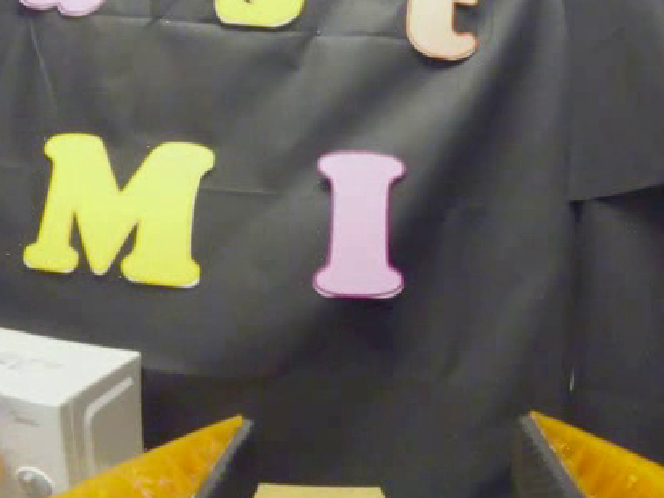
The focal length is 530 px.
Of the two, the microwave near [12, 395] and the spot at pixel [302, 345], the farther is the spot at pixel [302, 345].
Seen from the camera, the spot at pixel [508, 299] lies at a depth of 94cm.
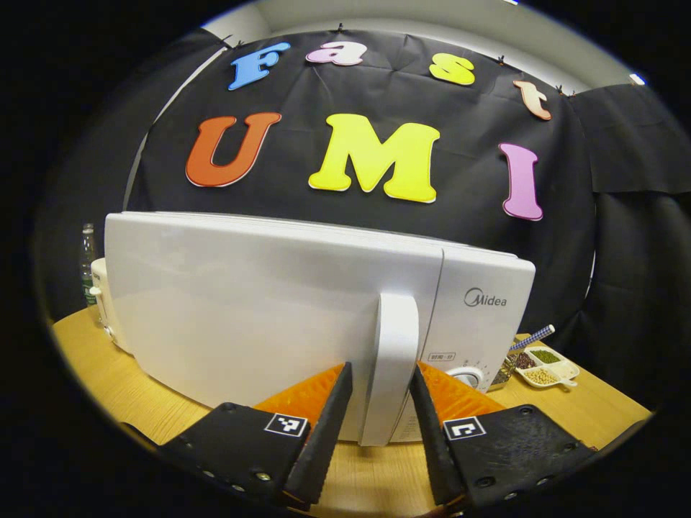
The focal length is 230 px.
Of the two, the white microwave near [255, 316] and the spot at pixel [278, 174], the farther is the spot at pixel [278, 174].
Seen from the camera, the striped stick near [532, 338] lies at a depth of 21cm.
